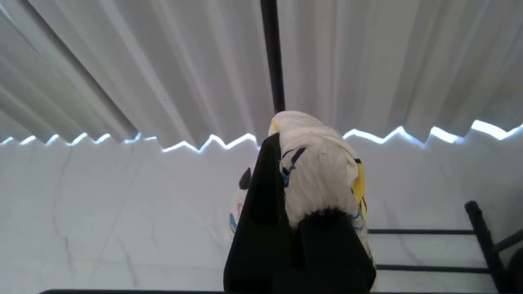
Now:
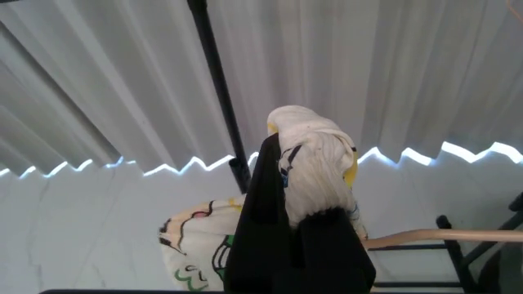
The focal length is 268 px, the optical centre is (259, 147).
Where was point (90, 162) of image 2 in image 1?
[108, 136]
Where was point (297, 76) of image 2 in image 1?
[327, 51]
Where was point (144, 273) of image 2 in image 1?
[166, 248]
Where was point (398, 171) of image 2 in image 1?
[424, 150]
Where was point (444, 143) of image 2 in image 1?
[475, 121]
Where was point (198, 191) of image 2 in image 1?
[218, 169]
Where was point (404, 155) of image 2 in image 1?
[431, 134]
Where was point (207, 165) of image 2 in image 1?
[226, 143]
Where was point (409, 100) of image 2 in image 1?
[445, 79]
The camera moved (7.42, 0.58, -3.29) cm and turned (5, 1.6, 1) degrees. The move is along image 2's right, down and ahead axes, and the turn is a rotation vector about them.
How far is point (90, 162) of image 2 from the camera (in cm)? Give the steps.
Same point in image 1: (108, 136)
Lens distortion: small
Corrected for the turn = (108, 136) rotated by (-5, -1.6, -1) degrees = (98, 162)
Parallax in x = 98 - 90 = 8 px, too small to triangulate
Depth by eye ≈ 167.0 cm
